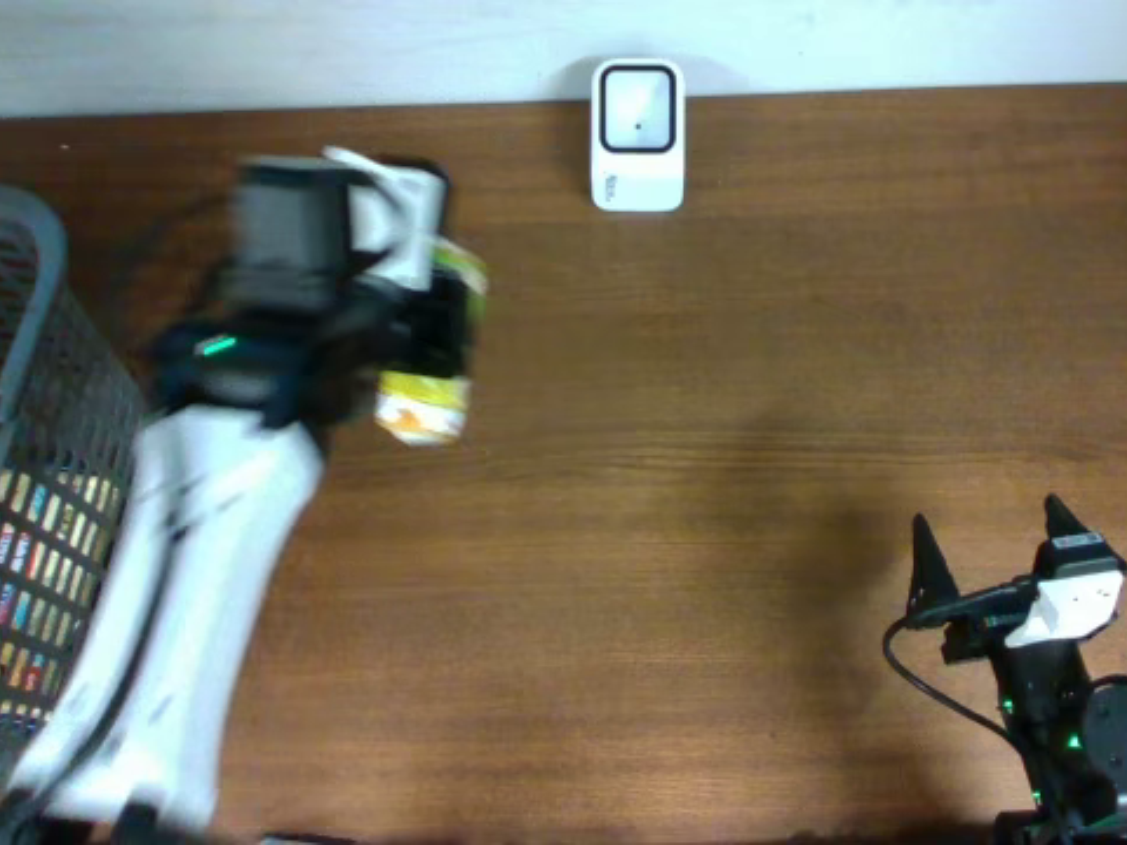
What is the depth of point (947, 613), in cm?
71.0
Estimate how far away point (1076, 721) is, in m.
0.610
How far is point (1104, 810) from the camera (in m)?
0.600
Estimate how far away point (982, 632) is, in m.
0.693
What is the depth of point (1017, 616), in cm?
69.7
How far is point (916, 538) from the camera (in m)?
0.763
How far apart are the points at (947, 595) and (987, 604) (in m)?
0.026
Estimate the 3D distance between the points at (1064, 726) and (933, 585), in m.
0.121
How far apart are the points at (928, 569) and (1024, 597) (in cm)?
6.3
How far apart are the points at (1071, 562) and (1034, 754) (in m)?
0.155
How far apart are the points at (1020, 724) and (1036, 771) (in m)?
0.031
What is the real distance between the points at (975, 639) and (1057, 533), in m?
0.124
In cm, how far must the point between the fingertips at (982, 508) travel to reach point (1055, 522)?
5.3
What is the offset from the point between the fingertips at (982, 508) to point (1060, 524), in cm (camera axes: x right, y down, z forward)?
5.1, 1.1, -1.1
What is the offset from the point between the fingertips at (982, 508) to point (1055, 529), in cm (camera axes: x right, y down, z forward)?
5.2, 1.5, 0.0
